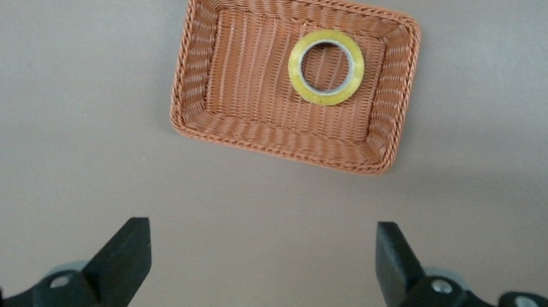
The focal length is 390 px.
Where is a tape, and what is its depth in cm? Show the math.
Pixel: (321, 97)
Edges: (288, 67), (363, 67)
Apparent size = 363 - 288 = 75 px
Physical size ~ 11.2 cm
Distance from the camera = focal length * physical size / apparent size = 390 * 11.2 / 75 = 58.2 cm
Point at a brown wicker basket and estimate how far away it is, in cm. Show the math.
Pixel: (235, 97)
Edges: (180, 51), (408, 99)
Apparent size = sqrt((408 - 180)**2 + (99 - 51)**2) = 233 px
Physical size ~ 34.2 cm
Distance from the camera = focal length * physical size / apparent size = 390 * 34.2 / 233 = 57.2 cm
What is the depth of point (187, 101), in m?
0.59
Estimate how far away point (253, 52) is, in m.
0.62
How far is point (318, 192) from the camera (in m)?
0.64
